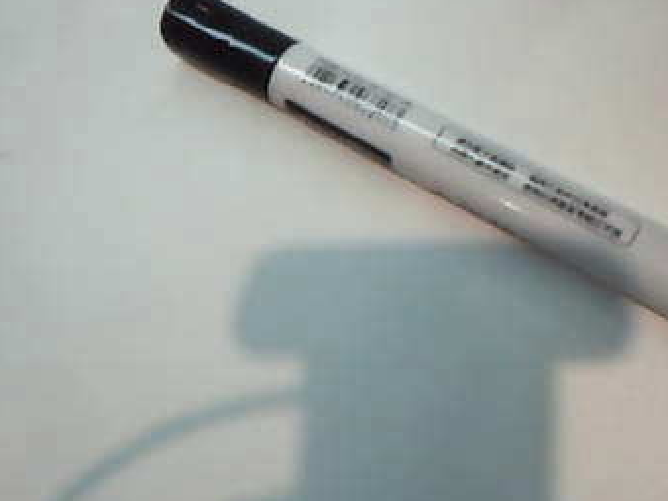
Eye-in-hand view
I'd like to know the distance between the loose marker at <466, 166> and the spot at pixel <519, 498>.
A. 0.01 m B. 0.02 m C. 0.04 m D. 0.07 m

D

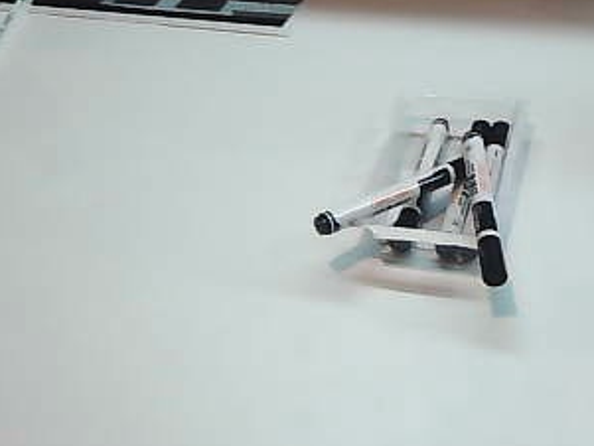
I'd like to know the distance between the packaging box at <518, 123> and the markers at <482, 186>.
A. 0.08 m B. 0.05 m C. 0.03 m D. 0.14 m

D

